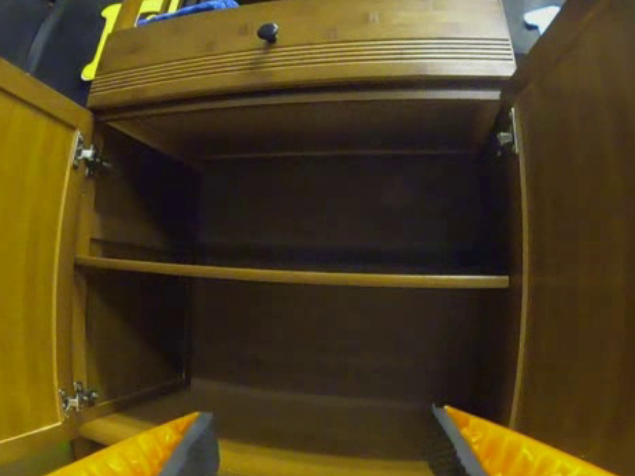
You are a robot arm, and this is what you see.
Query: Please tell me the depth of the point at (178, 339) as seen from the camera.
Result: ~0.807 meters
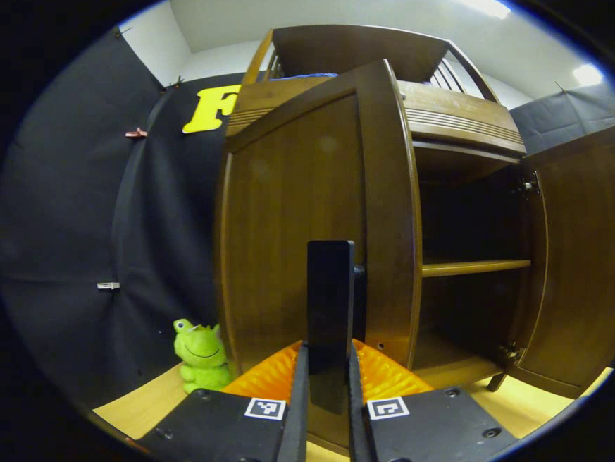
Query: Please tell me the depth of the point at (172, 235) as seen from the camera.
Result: ~0.767 meters
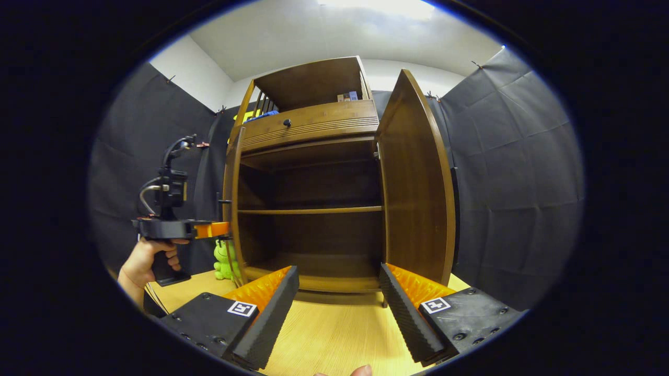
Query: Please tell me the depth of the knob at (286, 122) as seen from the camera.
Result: ~0.493 meters
